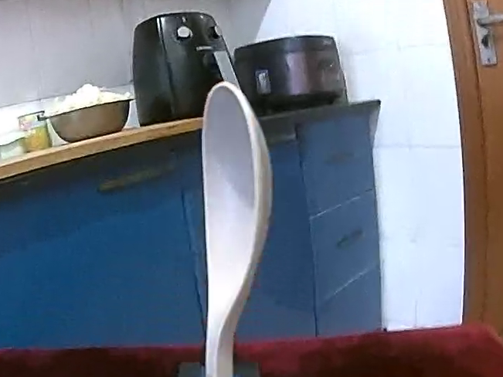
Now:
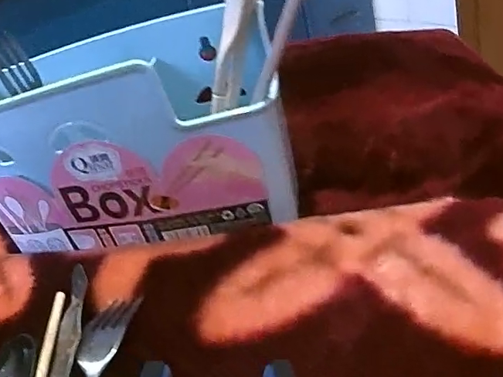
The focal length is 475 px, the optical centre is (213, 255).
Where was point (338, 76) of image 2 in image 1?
out of view
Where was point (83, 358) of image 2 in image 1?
out of view
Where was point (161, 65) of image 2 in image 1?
out of view
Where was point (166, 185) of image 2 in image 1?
out of view
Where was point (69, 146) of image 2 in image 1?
out of view
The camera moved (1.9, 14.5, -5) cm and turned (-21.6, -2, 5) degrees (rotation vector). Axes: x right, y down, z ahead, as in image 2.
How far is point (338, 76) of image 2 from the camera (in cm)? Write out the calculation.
Match in image 1: out of view, so can't triangulate
Estimated depth: about 37.8 cm
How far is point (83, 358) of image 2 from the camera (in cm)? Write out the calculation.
Match in image 1: out of view, so can't triangulate
Estimated depth: about 19.5 cm
